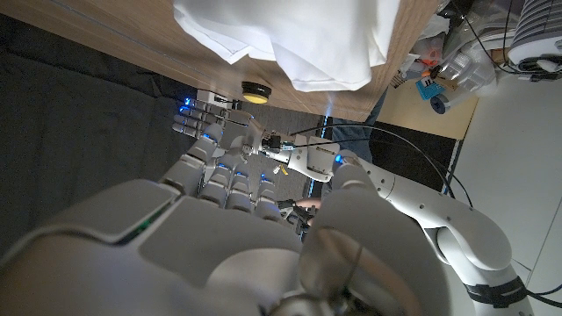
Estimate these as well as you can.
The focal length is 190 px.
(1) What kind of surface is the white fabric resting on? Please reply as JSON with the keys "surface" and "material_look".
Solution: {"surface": "table", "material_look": "brown wood"}
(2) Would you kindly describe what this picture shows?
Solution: A grey robotic hand with extended fingers reaches out near a wooden table holding white cloth, with a white robot arm, black cables and assorted clutter also in view.
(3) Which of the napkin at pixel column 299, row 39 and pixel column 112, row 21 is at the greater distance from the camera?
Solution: pixel column 112, row 21
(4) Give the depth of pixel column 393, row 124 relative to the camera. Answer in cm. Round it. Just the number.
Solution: 136
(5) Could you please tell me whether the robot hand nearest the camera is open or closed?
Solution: The hand looks open, with its fingers extended.
